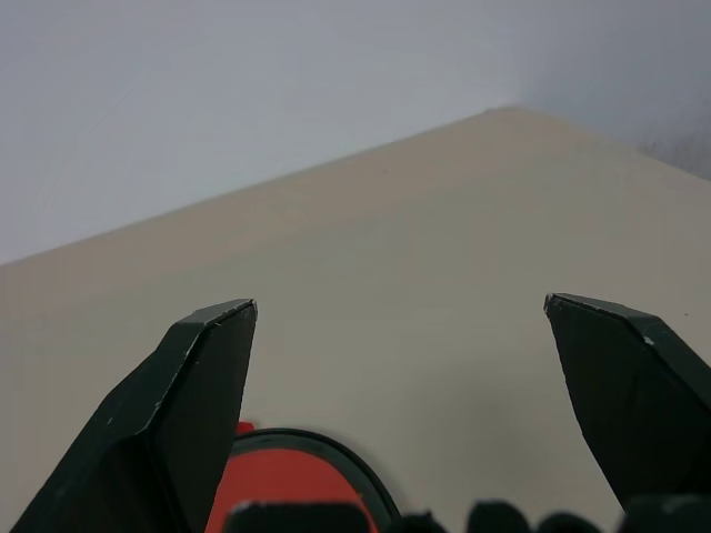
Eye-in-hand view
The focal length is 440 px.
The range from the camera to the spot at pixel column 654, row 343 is 6.9 cm.
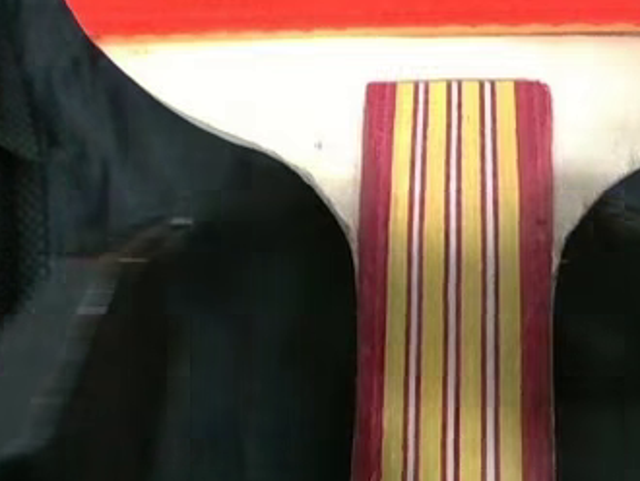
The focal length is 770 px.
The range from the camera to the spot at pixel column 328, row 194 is 10.5 cm.
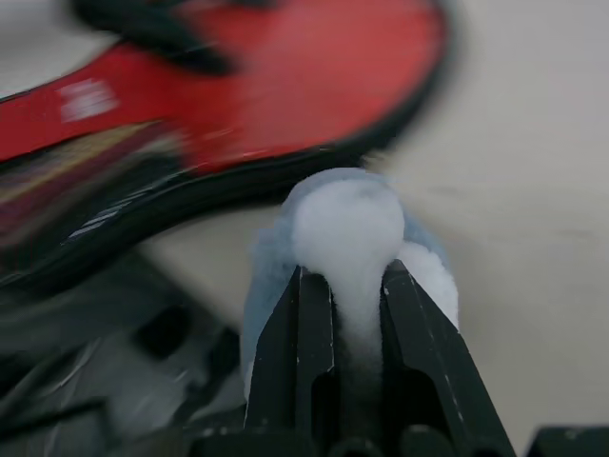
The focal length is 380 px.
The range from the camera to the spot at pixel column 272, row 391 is 5.8 cm.
